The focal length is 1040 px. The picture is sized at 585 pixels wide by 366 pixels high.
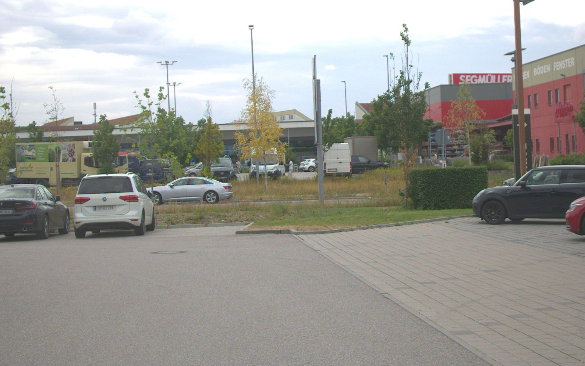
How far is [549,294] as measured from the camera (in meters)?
12.3

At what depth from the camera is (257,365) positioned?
8.06m

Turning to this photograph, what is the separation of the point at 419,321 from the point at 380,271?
5.17 metres

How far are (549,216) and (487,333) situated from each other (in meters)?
16.7

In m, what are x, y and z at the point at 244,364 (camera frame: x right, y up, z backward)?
(-0.36, -1.44, -8.18)

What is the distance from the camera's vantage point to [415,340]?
9254mm

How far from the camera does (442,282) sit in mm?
13746

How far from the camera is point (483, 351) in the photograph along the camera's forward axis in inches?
347

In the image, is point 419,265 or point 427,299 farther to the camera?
point 419,265

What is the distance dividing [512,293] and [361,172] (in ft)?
191

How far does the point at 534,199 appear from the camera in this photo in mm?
25679

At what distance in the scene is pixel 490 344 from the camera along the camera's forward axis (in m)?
9.13

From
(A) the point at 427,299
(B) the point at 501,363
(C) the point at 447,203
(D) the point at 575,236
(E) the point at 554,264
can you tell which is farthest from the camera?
(C) the point at 447,203

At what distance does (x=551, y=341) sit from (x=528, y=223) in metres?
17.2

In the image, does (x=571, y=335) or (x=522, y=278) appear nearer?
(x=571, y=335)

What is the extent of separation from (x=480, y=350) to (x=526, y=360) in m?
0.69

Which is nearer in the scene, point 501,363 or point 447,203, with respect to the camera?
point 501,363

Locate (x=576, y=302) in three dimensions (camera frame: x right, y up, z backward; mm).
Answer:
(3148, -1344, -11509)

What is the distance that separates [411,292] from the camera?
12892 millimetres

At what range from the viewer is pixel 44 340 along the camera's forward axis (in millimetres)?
9178

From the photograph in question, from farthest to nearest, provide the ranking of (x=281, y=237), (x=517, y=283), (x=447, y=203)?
(x=447, y=203)
(x=281, y=237)
(x=517, y=283)

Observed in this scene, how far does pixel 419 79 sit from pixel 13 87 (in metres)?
13.8

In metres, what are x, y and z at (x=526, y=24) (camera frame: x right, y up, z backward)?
(6.49, 4.22, -28.69)
